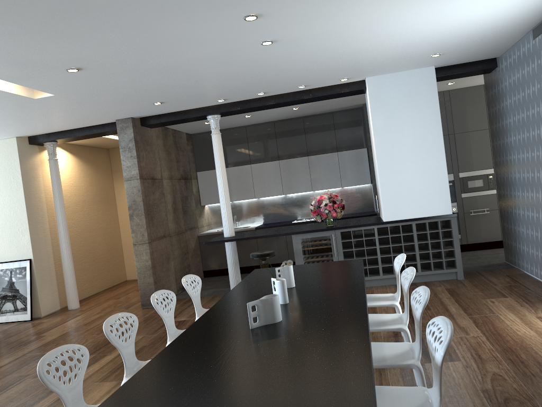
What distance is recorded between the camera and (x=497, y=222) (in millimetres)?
8545

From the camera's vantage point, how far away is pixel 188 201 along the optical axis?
30.5ft

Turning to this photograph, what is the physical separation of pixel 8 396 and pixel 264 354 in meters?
3.23

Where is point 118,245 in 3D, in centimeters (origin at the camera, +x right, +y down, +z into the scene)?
(-339, 94, 1046)

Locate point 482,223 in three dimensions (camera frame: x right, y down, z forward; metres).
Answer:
(3.88, 0.36, 8.59)

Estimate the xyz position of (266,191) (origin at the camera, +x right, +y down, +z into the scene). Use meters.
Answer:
(-0.09, -0.25, 9.70)

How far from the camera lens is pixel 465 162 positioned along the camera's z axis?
8597mm

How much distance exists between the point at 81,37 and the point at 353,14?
2.29m

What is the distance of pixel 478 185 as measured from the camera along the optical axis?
858cm

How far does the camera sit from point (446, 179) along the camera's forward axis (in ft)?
21.4

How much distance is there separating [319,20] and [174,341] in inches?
115

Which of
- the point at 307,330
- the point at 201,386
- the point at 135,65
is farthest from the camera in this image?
the point at 135,65

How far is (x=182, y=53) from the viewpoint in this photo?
4515 millimetres

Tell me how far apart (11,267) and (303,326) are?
665cm

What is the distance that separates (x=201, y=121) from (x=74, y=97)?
10.1 feet

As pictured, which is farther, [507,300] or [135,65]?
[507,300]

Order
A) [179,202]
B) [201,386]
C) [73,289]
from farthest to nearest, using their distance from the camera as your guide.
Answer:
[179,202]
[73,289]
[201,386]

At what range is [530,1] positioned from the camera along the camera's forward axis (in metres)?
4.34

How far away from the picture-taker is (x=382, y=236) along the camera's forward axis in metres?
6.81

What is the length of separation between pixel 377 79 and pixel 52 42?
4345 millimetres

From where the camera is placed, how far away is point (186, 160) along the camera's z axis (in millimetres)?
9434

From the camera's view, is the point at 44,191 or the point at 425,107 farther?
the point at 44,191
